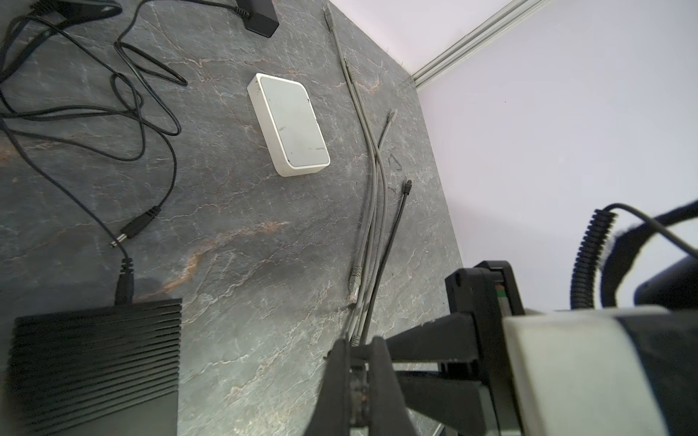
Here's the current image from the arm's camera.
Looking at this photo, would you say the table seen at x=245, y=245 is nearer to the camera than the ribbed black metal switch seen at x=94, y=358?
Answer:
No
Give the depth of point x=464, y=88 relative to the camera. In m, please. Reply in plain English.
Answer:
From where the picture was taken, point x=464, y=88 is about 0.702 meters away.
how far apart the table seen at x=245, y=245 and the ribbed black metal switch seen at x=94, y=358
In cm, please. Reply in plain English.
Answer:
The Euclidean distance from the table seen at x=245, y=245 to the ribbed black metal switch seen at x=94, y=358 measures 11.4 centimeters.
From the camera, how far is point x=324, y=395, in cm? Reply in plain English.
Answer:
From the lens, point x=324, y=395 is about 6.5 centimeters away.
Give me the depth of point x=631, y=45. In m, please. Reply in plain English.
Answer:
Relative to the camera, point x=631, y=45 sits at a depth of 0.500 meters.
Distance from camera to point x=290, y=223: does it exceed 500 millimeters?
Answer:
No
